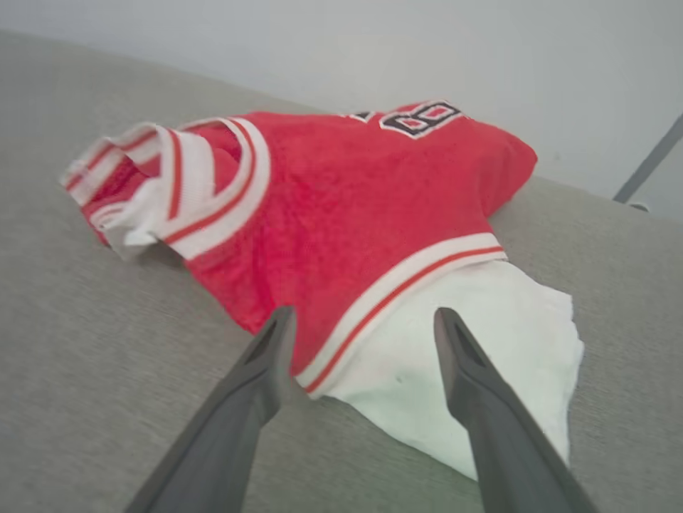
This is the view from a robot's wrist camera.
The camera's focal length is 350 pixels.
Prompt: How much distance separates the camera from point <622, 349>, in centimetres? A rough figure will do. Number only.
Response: 21

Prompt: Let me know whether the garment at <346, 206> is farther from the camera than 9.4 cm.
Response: yep

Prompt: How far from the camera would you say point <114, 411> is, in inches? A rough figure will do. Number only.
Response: 6

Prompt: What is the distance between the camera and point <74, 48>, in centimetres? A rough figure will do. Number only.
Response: 39

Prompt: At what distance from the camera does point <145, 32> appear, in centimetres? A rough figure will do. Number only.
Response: 53

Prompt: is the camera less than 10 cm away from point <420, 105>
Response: nope

